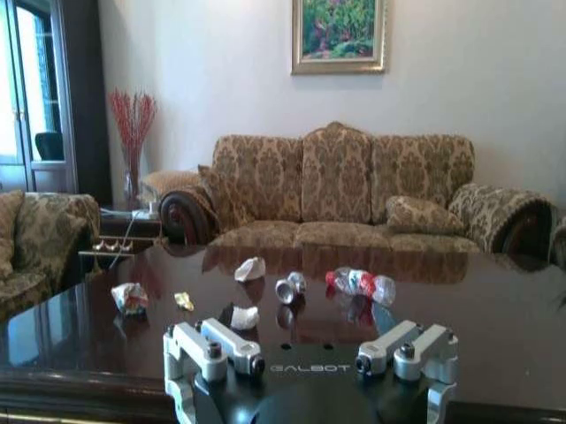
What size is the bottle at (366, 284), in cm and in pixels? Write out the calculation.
Real size ≈ 21.0 cm
Endpoints: (328, 272), (395, 294)
Size in pixels = √((395 − 328)² + (294 − 272)²) = 71 px
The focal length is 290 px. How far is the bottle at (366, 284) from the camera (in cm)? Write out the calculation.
Depth = focal length × real size / size in pixels = 290 × 21.0 / 71 = 85.8 cm
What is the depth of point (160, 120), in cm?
270.2
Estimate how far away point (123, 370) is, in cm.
52.4
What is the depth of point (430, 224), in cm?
172.4
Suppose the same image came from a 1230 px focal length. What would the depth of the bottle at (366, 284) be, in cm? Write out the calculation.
Depth = focal length × real size / size in pixels = 1230 × 21.0 / 71 = 363.8 cm
